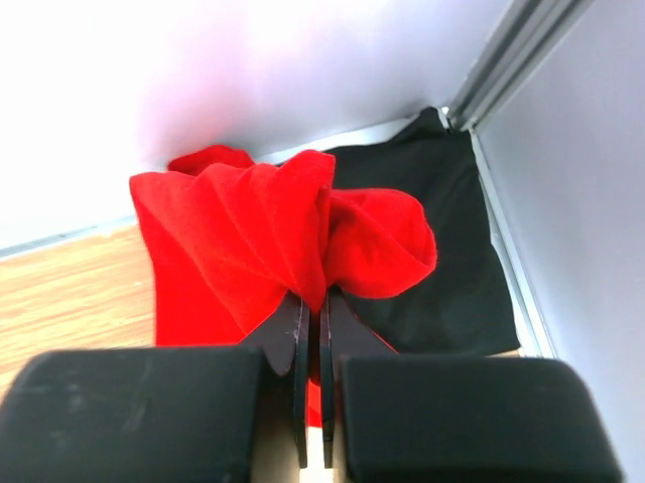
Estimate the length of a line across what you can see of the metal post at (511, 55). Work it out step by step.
Actual span ≈ 4.0 cm
Edges: (491, 37), (531, 72)
Span in pixels = √((531 − 491)² + (72 − 37)²) = 53 px
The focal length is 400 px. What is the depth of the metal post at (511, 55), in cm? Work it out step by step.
Depth = focal length × actual span / span in pixels = 400 × 4.0 / 53 = 30.2 cm
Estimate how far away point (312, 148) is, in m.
0.365
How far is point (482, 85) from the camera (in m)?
0.331
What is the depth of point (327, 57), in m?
0.243
